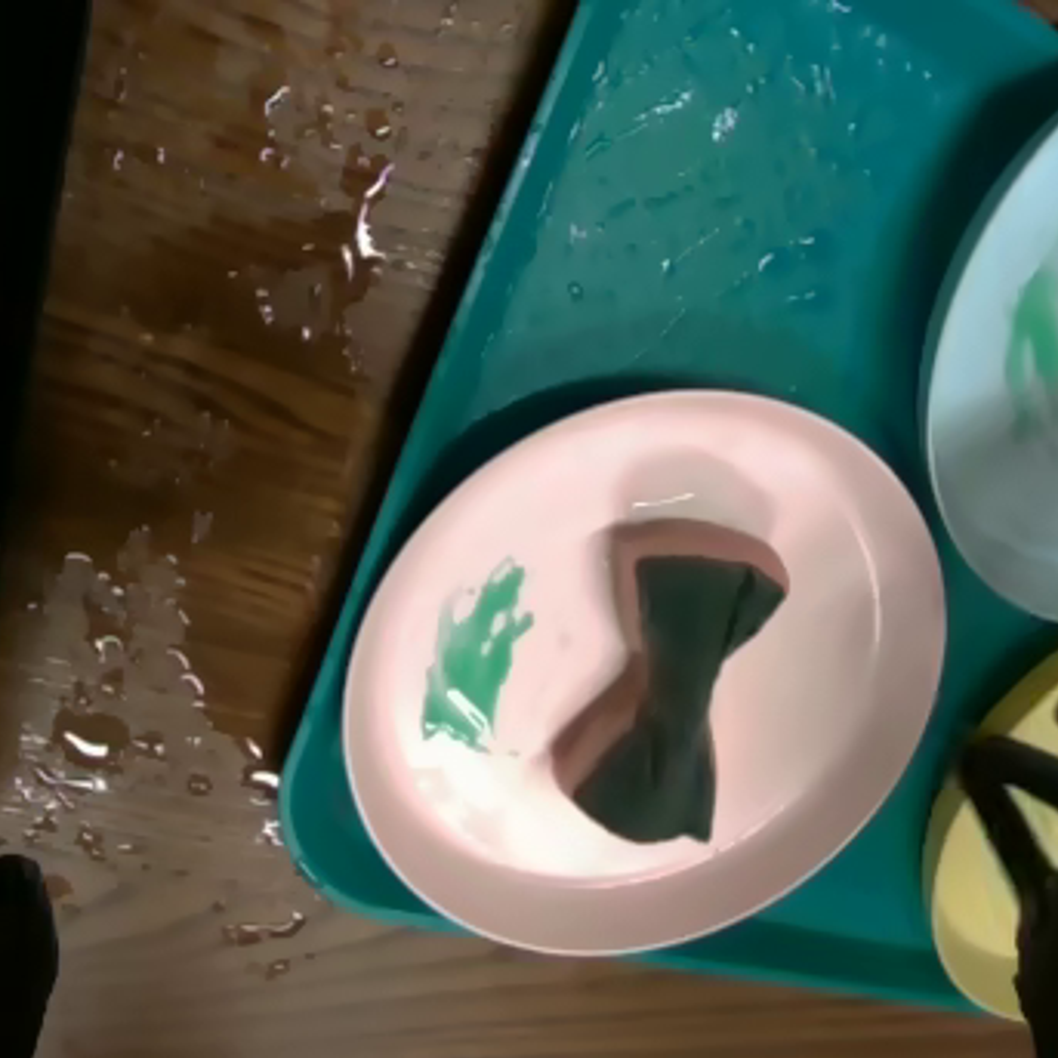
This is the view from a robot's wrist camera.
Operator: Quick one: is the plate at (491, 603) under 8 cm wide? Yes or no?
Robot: No
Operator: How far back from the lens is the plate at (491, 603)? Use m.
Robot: The camera is 0.29 m from the plate at (491, 603).
